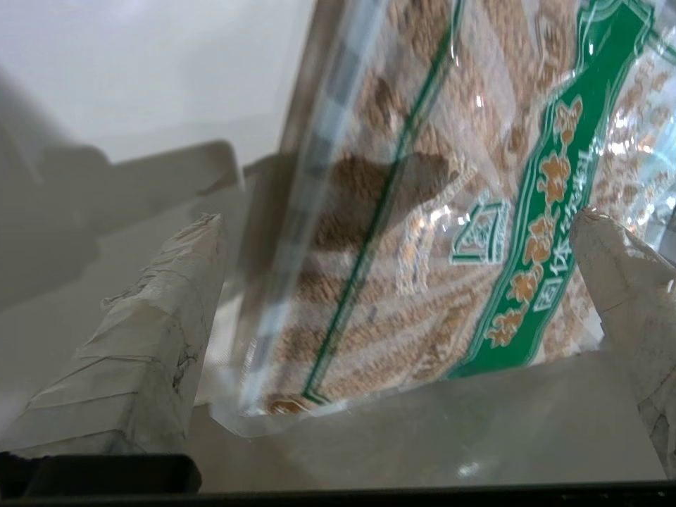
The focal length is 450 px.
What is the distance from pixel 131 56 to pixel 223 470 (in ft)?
0.498

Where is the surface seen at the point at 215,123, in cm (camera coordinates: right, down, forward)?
(-3.8, -4.0, 14.3)

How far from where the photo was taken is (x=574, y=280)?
245 millimetres

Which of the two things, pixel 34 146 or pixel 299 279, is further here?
pixel 299 279

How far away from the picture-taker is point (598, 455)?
0.820 ft

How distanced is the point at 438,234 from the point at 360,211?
3.3 centimetres

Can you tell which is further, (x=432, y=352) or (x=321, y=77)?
(x=432, y=352)

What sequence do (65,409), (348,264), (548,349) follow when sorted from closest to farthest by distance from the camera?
1. (65,409)
2. (348,264)
3. (548,349)

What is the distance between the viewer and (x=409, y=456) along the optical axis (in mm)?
216

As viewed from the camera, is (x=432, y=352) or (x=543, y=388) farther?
(x=543, y=388)

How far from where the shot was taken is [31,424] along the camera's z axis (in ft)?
0.221

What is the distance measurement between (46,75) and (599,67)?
201 millimetres

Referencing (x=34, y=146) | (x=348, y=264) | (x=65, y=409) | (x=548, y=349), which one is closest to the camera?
(x=65, y=409)

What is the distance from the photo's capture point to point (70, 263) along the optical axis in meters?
0.142

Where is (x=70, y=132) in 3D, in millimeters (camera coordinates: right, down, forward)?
(-72, -33, 125)

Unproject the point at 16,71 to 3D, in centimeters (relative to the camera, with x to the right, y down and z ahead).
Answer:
(-7.7, -4.4, 11.2)

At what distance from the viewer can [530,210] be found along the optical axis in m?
0.195

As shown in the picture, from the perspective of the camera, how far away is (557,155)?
19.5 cm

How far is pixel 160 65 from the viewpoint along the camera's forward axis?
0.127 m

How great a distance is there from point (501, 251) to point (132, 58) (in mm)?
152

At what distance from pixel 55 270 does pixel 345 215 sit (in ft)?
0.300

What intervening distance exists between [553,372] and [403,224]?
0.212m

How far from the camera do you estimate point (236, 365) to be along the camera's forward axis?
19.4cm
